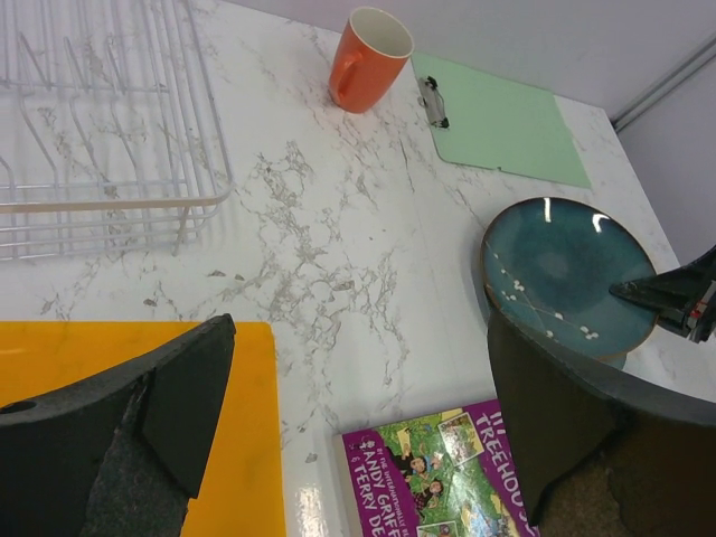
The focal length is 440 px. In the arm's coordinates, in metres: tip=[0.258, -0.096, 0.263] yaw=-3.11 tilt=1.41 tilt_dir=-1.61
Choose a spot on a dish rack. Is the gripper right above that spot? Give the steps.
Dish rack: pixel (115, 162)
Spot straight below the gripper: (239, 435)
Gap right in the image ≈ -0.149 m
Gap up in the image ≈ 0.234 m
Image right, in the arm's axes = (cos(yaw), sin(yaw)) = (cos(-3.11), sin(-3.11)) = (-1.000, -0.032)
Image up, in the arm's axes = (-sin(yaw), cos(yaw)) = (0.032, -1.000)
Move = gap right × image right + gap up × image up = -0.149 × (-1.000, -0.032) + 0.234 × (0.032, -1.000) = (0.156, -0.229) m
Goal = tip + move = (0.258, -0.096) + (0.156, -0.229) = (0.414, -0.325) m
Distance to move = √(0.156² + (-0.229)²) = 0.277 m
Lined up (within 0.02 m)? 0.277 ≥ 0.02, so no
